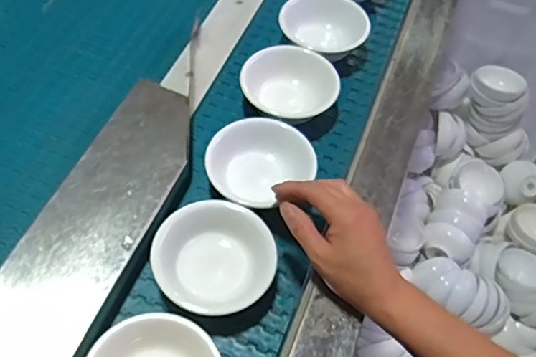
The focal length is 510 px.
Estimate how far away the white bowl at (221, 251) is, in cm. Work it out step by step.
Edge pixels: (149, 258), (278, 258)
Physical size ≈ 12.1 cm
Size in pixels = 278 - 149 = 129 px
Distance = focal length × physical size / size in pixels = 510 × 12.1 / 129 = 47.8 cm
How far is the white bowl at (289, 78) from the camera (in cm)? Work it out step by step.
Edge pixels: (239, 83), (340, 83)
Physical size ≈ 12.0 cm
Size in pixels = 340 - 239 = 101 px
Distance = focal length × physical size / size in pixels = 510 × 12.0 / 101 = 60.6 cm
